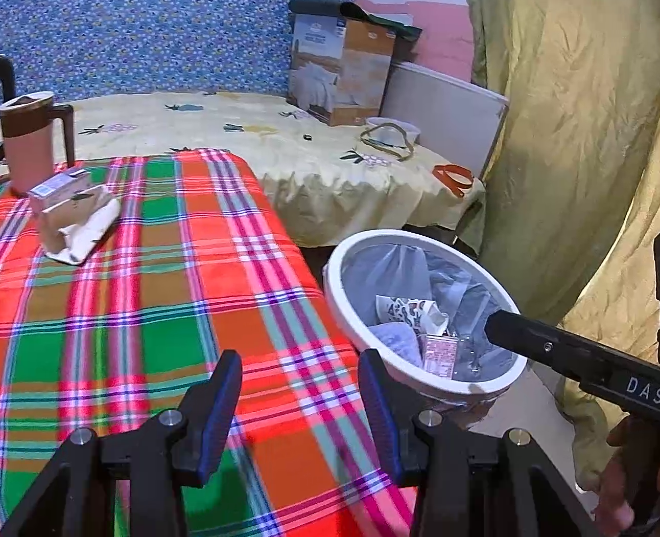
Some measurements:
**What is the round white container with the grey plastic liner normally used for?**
Holding trash

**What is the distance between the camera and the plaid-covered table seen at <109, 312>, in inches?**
8

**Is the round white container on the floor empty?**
No, it has items inside

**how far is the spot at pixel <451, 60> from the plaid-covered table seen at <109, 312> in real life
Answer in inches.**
58

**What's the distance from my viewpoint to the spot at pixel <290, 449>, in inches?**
6

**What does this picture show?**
Black gripper jaws are in front of a table with a bright plaid cloth, beside a lined white bin, with a cream-covered surface holding boxes and other items behind and yellowish-green curtains on the right.

